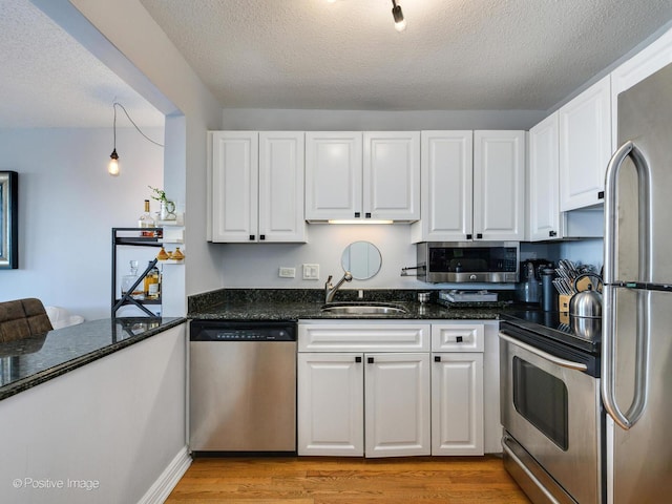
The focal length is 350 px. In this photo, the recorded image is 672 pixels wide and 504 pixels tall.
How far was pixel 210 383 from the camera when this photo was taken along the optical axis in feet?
6.73

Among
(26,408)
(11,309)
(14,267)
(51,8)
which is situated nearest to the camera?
(26,408)

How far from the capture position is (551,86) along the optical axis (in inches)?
94.1

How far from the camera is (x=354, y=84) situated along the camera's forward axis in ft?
7.72

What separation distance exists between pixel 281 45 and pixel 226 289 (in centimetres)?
173

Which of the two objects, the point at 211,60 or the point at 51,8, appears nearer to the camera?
the point at 51,8

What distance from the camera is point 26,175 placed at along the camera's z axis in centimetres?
329

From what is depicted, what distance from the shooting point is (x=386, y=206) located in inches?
96.3

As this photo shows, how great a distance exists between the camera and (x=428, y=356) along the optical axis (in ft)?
6.82

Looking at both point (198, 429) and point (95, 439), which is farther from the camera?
point (198, 429)

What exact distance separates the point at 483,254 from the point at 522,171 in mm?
625

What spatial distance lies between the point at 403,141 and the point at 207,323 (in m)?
1.75

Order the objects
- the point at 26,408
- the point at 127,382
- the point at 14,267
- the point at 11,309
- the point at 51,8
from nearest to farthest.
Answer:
1. the point at 26,408
2. the point at 51,8
3. the point at 127,382
4. the point at 11,309
5. the point at 14,267

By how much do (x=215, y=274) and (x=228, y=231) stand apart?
1.26 feet

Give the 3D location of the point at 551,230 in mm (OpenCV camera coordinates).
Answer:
(1330, -133, 2162)

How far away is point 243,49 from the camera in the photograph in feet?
6.48

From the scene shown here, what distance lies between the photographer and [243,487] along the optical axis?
1857 millimetres

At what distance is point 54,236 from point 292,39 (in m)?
2.95

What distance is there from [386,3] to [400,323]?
1.64 meters

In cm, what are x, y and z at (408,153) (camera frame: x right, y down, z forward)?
(51, -68, 243)

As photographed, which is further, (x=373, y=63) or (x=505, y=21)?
(x=373, y=63)

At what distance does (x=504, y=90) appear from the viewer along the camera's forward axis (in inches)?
96.2

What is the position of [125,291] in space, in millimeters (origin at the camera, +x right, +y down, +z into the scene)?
(-1601, 299, 2668)
